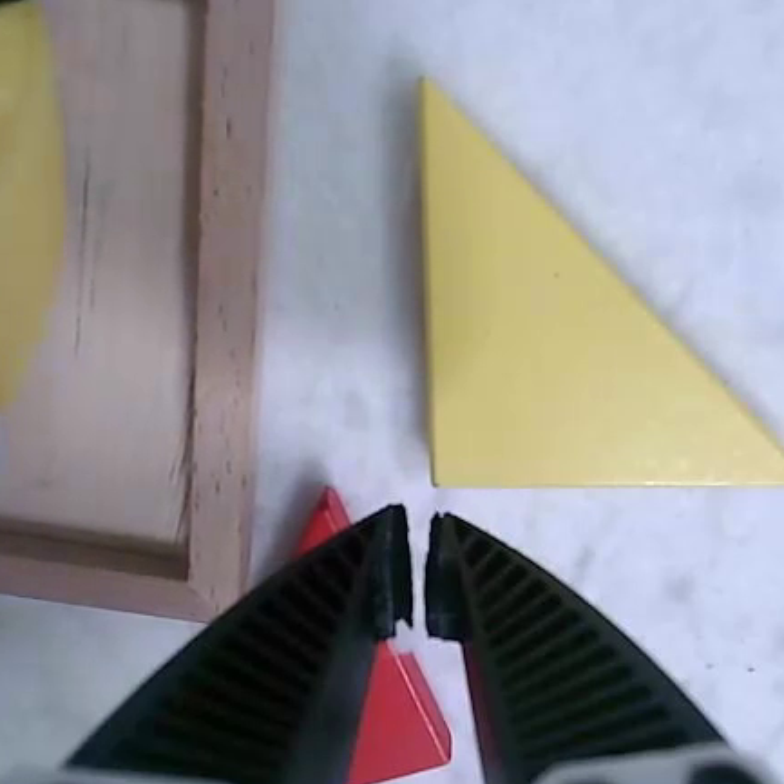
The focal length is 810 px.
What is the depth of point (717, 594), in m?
0.168
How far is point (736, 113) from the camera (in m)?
0.133
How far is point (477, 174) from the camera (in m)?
0.130
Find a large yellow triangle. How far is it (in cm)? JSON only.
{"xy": [562, 386], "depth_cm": 14.2}
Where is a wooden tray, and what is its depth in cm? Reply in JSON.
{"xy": [111, 502], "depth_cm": 16.0}
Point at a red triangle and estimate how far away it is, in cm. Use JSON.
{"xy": [404, 737], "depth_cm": 17.4}
